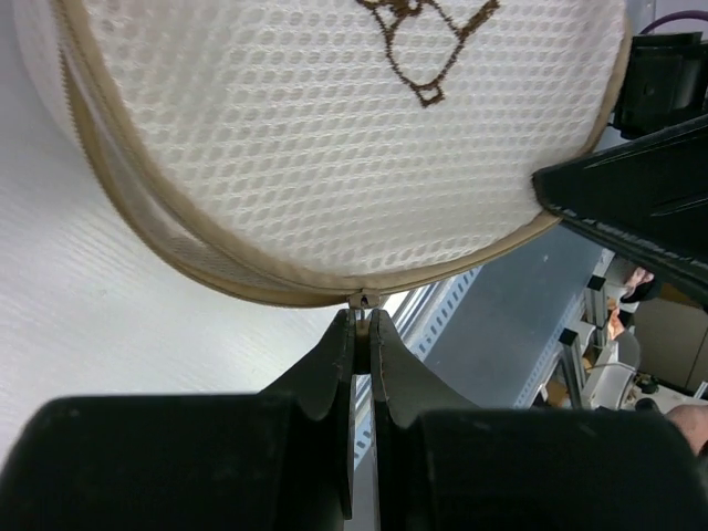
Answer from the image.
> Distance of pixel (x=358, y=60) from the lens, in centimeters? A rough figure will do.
I'd say 12 cm.
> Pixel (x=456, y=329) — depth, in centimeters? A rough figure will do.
Its depth is about 48 cm.
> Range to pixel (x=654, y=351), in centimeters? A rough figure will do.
Depth: 309 cm.
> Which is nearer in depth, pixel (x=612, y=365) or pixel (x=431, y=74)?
Pixel (x=431, y=74), by the look of it.
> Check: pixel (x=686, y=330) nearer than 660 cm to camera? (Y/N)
Y
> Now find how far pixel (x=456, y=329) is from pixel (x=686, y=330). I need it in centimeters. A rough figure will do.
It comes to 334 cm.
